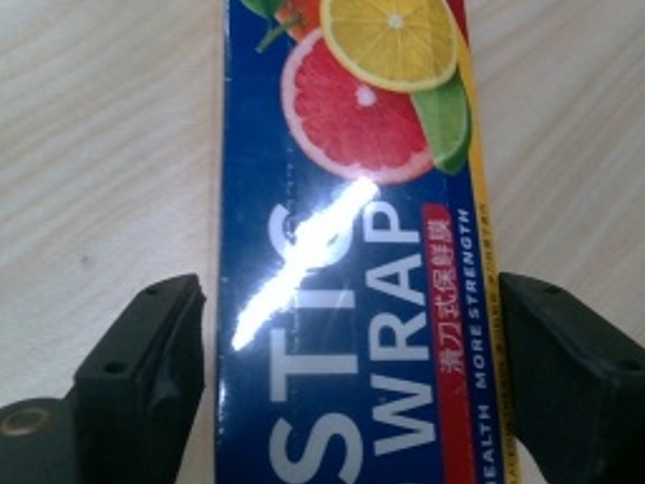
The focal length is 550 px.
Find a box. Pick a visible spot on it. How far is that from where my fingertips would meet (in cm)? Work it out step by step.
Where the fingertips would meet: at (341, 316), depth ≈ 11.4 cm
Box: at (371, 477), depth ≈ 7.0 cm
Ahead = object depth - fingertip depth = 7.0 - 11.4 = -4.4 cm
Right of the fingertips ≈ 0.0 cm
Down from the fingertips ≈ 1.8 cm
Total distance = √(ahead² + right² + down²) = √((-4.4)² + 0.0² + 1.8²) = 4.8 cm
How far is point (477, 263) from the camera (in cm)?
8.1
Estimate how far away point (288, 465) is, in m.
0.069
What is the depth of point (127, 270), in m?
0.136
